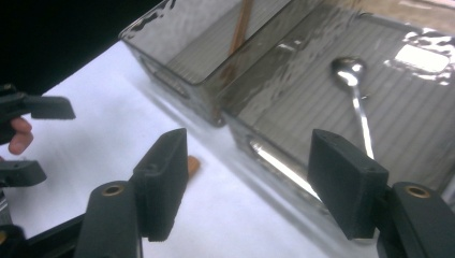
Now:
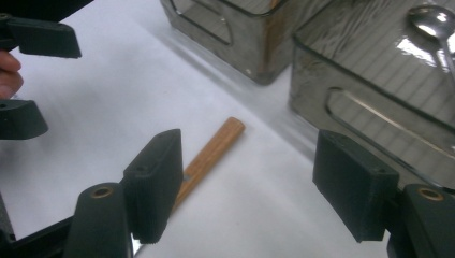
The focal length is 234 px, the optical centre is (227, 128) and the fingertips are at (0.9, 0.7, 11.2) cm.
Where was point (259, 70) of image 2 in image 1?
[213, 116]
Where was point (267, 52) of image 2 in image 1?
[212, 104]
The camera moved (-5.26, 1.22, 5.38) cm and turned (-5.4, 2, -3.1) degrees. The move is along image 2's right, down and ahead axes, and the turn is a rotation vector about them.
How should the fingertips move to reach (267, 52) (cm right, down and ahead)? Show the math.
Match in image 1: (212, 104)
Lens distortion: small
Corrected for the turn = (212, 104) rotated by (5.4, -2, 3.1) degrees = (205, 80)
Shift in x = 205 − 267 = -62 px
Pixels from centre = 205 − 227 = -22 px
Depth = (focal length × move right − pixels from centre × move ahead) / shift = (234 × (-5.26) − (-22) × 5.38) / (-62) = (-1230.84 − (-118.36)) / (-62) = -1112.48 / (-62) = 17.9 cm
Right of the camera = (x − centre x) × depth / focal length = (267 − 227) × 17.9 / 234 = 3.1 cm
Down from the camera = (y − centre y) × depth / focal length = (52 − 128) × 17.9 / 234 = -5.8 cm
From the fingertips = (right, down, depth) − fingertips = (3.1, -5.8, 17.9) − (0.9, 0.7, 11.2) = (2.2, -6.5, 6.7) cm
Would closing now pinch that exact spot? no
